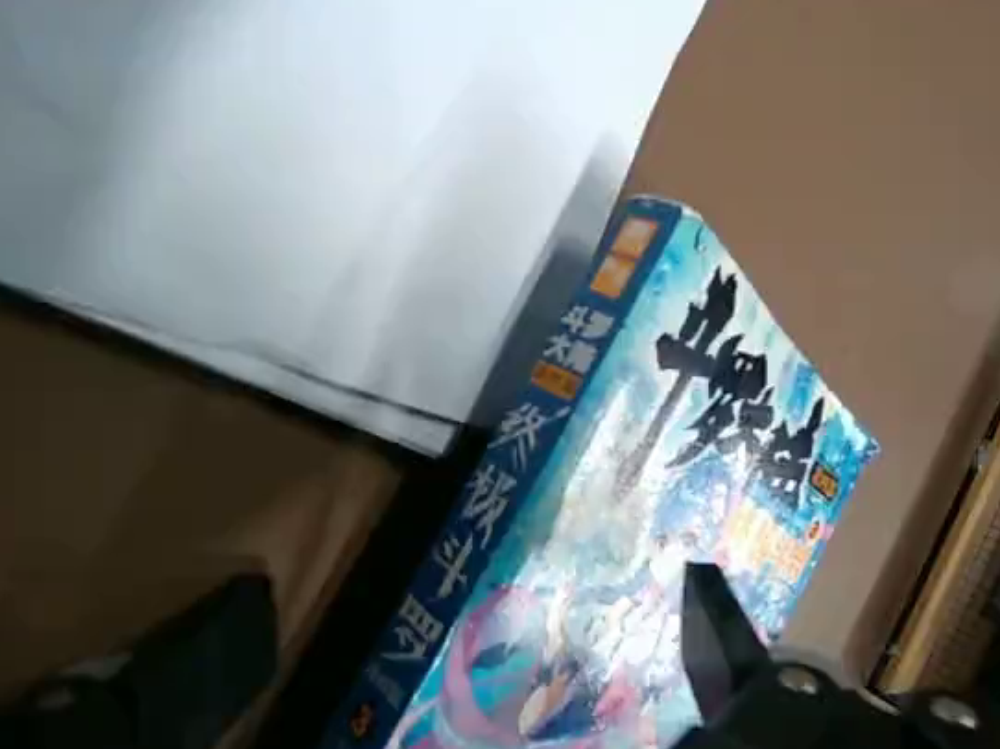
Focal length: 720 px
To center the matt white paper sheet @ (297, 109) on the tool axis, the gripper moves 3 cm to the left and 9 cm up.
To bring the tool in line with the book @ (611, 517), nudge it right.
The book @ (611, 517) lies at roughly 16 cm from the camera.
